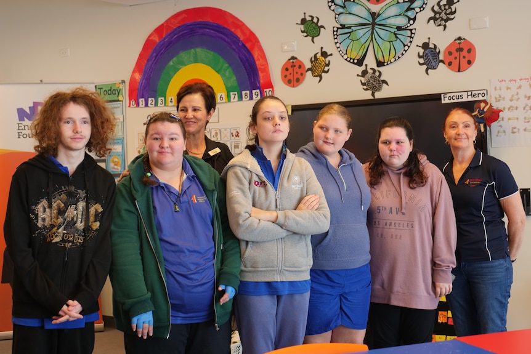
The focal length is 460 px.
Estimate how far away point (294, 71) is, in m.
3.666
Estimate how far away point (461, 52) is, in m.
3.195
